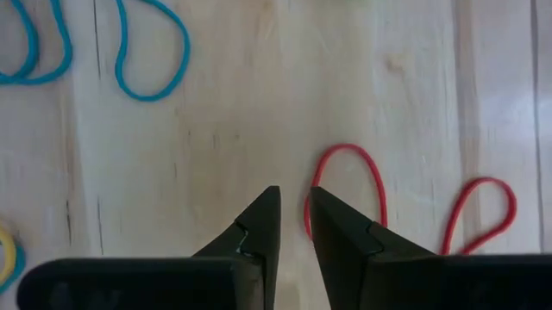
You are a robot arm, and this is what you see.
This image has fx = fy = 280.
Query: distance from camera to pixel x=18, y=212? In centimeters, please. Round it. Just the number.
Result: 12
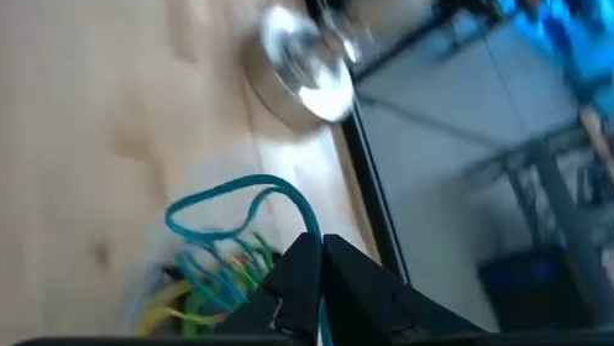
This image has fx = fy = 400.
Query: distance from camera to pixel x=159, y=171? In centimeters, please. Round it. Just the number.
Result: 28
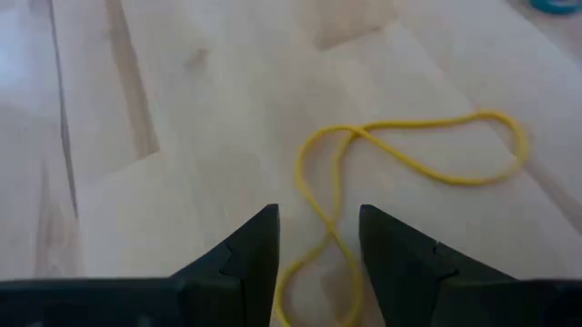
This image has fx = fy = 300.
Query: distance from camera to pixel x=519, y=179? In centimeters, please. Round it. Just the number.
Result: 11
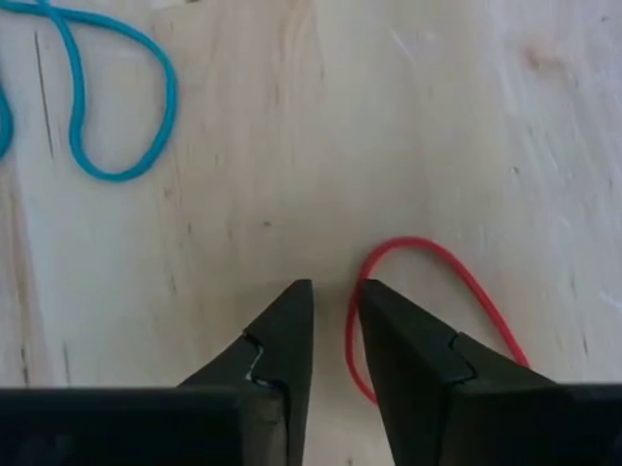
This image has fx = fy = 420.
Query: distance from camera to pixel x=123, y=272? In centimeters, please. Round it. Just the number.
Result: 11
